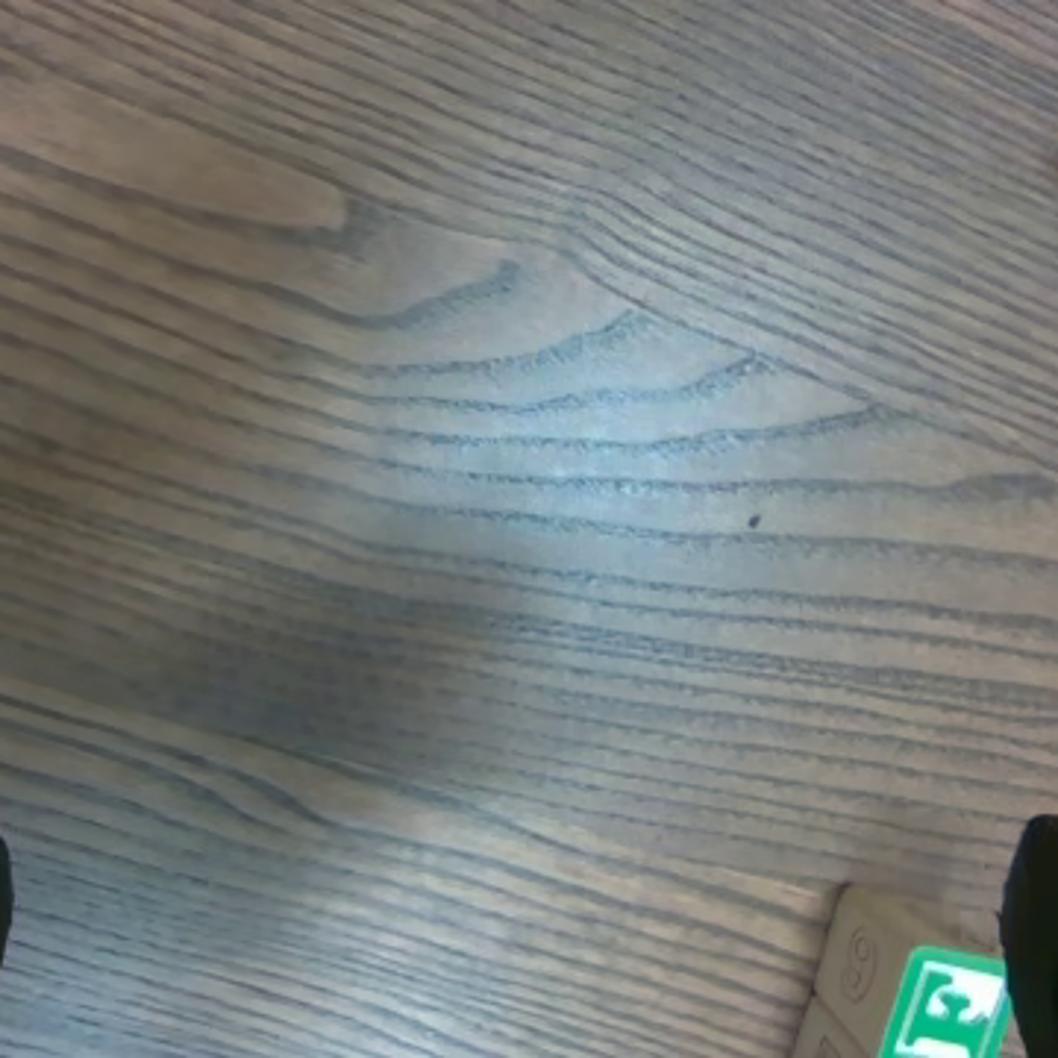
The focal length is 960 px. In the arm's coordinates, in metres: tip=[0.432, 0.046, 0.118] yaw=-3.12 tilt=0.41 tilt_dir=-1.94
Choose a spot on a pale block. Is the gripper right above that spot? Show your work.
Pale block: pixel (886, 924)
Where the gripper would land: (402, 636)
Gap right in the picture: about 0.114 m
Gap up in the picture: about -0.069 m
Picture right, in the arm's axes = (cos(yaw), sin(yaw)) = (cos(-3.12), sin(-3.12)) = (-1.000, -0.022)
Picture up, in the arm's axes = (-sin(yaw), cos(yaw)) = (0.022, -1.000)
Move = gap right * picture right + gap up * picture up = 0.114 * (-1.000, -0.022) + (-0.069) * (0.022, -1.000) = (-0.116, 0.066) m
New position = tip + move = (0.432, 0.046) + (-0.116, 0.066) = (0.316, 0.112) m
Distance to move = sqrt((-0.116)^2 + 0.066^2) = 0.133 m
Lined up (within 0.02 m)? 0.133 >= 0.02, so no
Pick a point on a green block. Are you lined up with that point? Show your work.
Green block: pixel (950, 1012)
Where the gripper would land: (402, 636)
Gap right in the picture: about 0.122 m
Gap up in the picture: about -0.084 m
Picture right, in the arm's axes = (cos(yaw), sin(yaw)) = (cos(-3.12), sin(-3.12)) = (-1.000, -0.022)
Picture up, in the arm's axes = (-sin(yaw), cos(yaw)) = (0.022, -1.000)
Move = gap right * picture right + gap up * picture up = 0.122 * (-1.000, -0.022) + (-0.084) * (0.022, -1.000) = (-0.124, 0.081) m
New position = tip + move = (0.432, 0.046) + (-0.124, 0.081) = (0.308, 0.127) m
Distance to move = sqrt((-0.124)^2 + 0.081^2) = 0.148 m
Lined up (within 0.02 m)? 0.148 >= 0.02, so no
